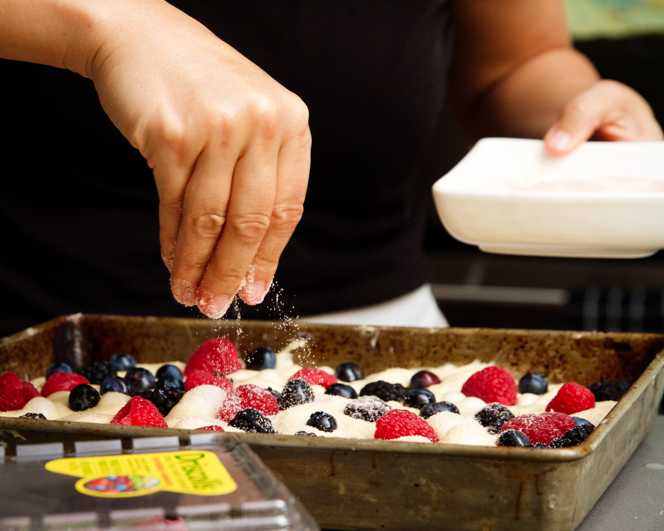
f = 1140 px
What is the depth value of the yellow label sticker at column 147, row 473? 0.306 metres
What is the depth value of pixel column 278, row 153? 0.366 metres
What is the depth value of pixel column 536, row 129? 0.614 metres
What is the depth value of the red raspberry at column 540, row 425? 0.402 metres
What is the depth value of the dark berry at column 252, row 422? 0.399 metres
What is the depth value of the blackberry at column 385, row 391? 0.463 metres
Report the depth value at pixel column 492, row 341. 0.512 metres
